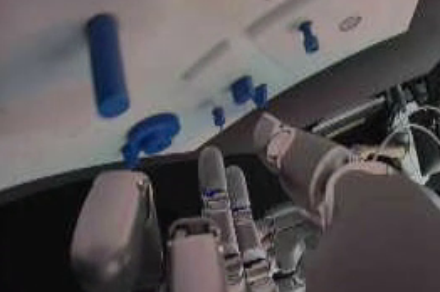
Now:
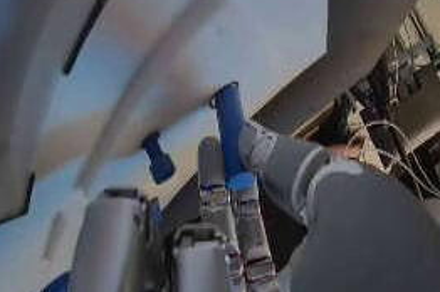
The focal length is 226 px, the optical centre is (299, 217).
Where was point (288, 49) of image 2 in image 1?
[390, 13]
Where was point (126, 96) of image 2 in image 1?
out of view
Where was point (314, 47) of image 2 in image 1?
[403, 22]
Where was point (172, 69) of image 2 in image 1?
out of view
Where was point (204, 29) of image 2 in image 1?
out of view
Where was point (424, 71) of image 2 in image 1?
out of view
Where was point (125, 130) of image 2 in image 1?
[305, 4]
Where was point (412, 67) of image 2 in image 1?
out of view
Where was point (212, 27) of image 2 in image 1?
out of view
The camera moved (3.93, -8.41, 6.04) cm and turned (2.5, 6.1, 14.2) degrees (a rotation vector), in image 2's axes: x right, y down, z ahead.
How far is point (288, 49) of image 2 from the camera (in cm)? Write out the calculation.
In image 1: (390, 13)
Lens distortion: too large to triangulate
Depth by eye ≈ 14.6 cm
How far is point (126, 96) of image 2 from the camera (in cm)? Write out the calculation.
In image 1: out of view, so can't triangulate
Depth by eye ≈ 6.9 cm
